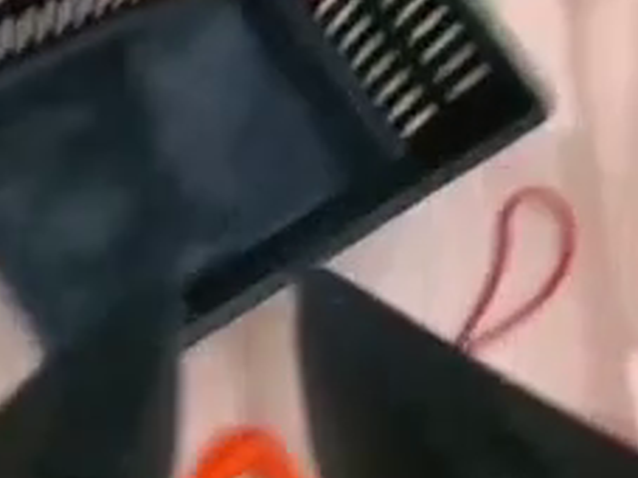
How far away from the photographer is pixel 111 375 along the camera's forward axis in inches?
2.99

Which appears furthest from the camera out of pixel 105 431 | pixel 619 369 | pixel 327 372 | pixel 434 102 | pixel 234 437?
pixel 619 369

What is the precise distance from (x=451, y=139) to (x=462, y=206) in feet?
0.124

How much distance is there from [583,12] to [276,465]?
0.703ft

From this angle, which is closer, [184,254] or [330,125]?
[184,254]

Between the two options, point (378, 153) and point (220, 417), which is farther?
point (378, 153)

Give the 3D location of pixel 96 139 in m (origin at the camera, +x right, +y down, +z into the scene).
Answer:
(-0.066, -0.030, 0.264)

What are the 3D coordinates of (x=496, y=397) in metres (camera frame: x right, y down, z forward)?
(0.013, 0.012, 0.076)

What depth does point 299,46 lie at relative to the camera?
0.990 feet

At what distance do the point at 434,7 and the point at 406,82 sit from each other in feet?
0.098

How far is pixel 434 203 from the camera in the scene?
1.027 feet

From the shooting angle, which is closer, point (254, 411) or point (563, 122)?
point (254, 411)

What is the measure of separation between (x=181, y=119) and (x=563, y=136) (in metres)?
0.145

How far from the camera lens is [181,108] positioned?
0.279 m

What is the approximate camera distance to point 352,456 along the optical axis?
0.085m

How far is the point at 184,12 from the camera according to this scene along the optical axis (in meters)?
0.288

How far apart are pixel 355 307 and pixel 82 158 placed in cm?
18.5

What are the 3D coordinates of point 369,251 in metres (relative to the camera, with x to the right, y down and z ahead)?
(0.015, 0.003, 0.298)

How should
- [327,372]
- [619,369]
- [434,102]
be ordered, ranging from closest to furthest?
1. [327,372]
2. [434,102]
3. [619,369]

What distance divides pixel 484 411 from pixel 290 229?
210 millimetres

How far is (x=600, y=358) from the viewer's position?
325mm

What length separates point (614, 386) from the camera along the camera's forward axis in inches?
12.79

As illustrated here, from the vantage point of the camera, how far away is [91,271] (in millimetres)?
255
